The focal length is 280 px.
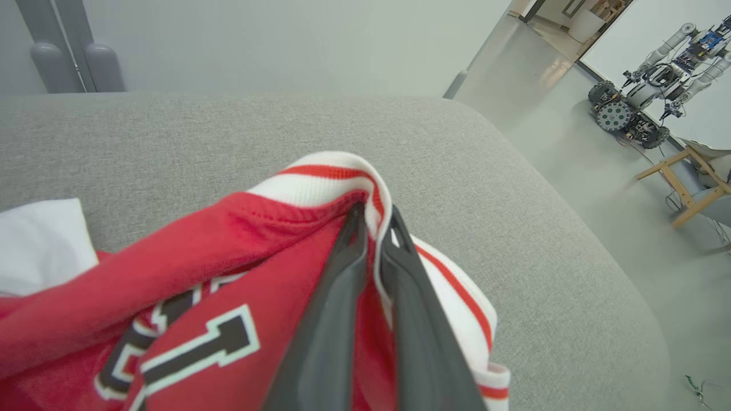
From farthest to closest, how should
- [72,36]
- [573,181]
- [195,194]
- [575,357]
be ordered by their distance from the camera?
1. [573,181]
2. [72,36]
3. [575,357]
4. [195,194]

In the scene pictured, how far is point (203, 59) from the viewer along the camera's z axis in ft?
1.739

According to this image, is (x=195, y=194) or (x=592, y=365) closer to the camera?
(x=195, y=194)

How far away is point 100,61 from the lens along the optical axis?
1.435 feet

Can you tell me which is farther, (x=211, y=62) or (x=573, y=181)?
(x=573, y=181)

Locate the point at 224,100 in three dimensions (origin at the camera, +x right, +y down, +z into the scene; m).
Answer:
(-0.143, -0.096, 0.279)

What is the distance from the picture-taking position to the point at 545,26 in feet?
11.642

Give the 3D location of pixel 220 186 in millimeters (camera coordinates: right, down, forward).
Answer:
(-107, -6, 205)

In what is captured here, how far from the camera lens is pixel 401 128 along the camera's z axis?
0.350 metres

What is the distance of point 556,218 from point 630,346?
15.9cm

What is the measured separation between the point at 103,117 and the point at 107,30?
354 millimetres

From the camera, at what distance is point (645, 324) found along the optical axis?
1.046 ft

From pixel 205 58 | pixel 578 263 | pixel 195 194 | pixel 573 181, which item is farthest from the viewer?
pixel 573 181

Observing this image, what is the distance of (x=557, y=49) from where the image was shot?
3182 millimetres

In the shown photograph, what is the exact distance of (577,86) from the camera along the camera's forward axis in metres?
2.481

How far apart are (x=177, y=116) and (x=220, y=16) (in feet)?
1.193

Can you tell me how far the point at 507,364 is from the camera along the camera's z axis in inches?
8.17

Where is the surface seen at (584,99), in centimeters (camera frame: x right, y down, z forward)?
(187.0, -82.4, 232.1)

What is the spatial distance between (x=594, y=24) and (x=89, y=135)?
4.741 m

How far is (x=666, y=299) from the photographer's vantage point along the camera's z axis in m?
1.060

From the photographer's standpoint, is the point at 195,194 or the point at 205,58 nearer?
the point at 195,194

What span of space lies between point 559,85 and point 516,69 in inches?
17.77

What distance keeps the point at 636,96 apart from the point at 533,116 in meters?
0.855
